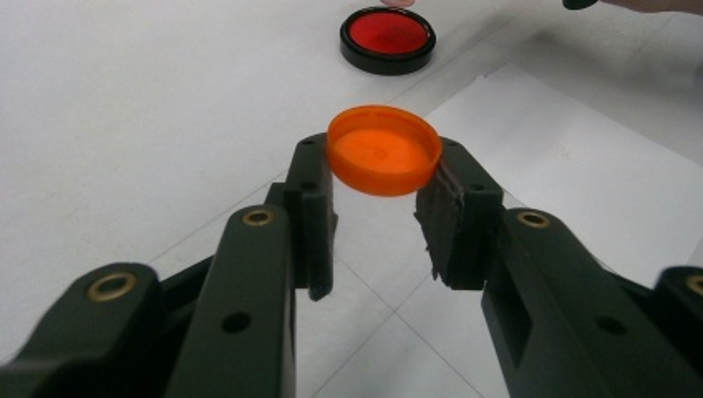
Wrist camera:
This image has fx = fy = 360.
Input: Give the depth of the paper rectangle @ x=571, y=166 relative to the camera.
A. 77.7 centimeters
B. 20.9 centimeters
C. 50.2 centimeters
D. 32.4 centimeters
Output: B
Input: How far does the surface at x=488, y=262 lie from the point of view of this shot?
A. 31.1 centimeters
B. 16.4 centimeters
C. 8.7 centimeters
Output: C
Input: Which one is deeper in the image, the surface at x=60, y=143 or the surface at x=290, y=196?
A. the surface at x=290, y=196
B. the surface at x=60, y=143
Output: B
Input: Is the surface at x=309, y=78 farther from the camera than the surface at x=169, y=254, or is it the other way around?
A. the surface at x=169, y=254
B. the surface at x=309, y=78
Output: B
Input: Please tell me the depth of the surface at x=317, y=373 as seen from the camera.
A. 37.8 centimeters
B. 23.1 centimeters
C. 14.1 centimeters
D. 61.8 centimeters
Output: C
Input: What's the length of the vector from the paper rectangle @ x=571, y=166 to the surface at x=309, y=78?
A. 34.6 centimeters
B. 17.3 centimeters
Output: B
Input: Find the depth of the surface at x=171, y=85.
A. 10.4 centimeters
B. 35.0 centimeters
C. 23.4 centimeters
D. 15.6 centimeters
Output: C
